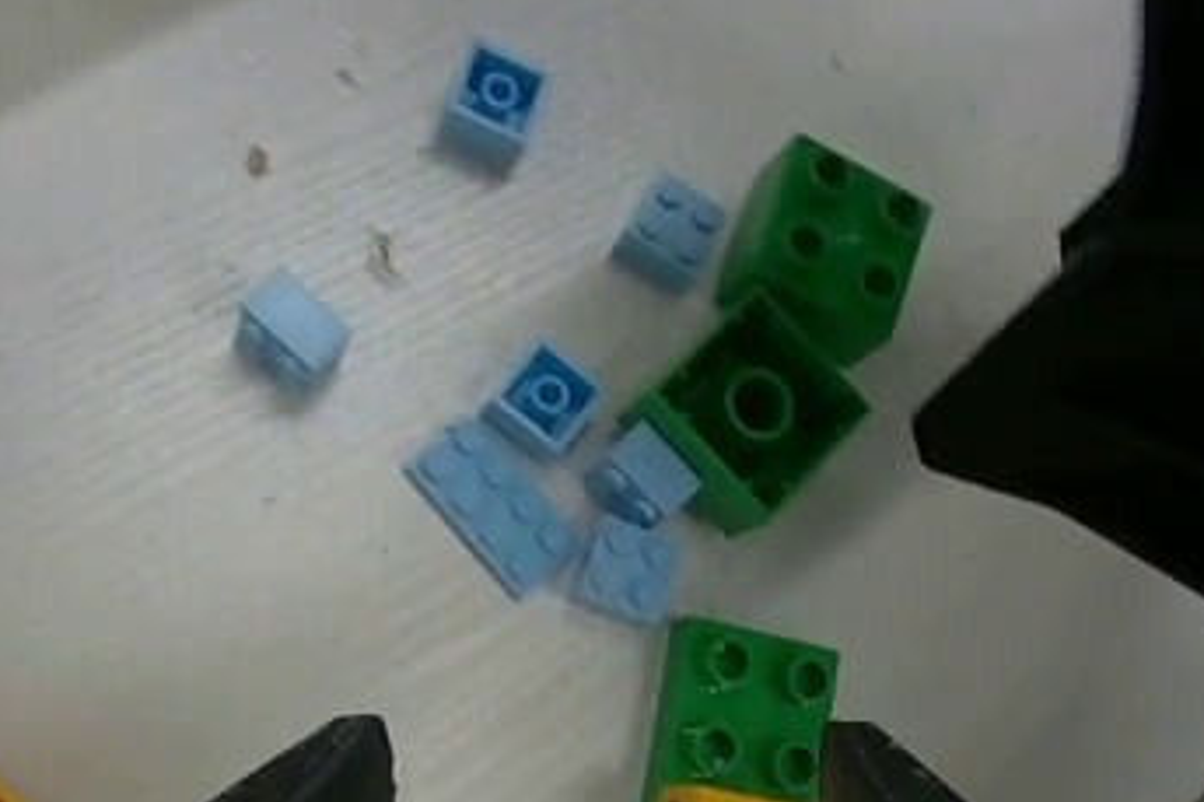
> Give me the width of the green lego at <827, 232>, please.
The green lego at <827, 232>: about 3.5 cm.
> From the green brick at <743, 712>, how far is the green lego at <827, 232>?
Estimated: 9.1 cm.
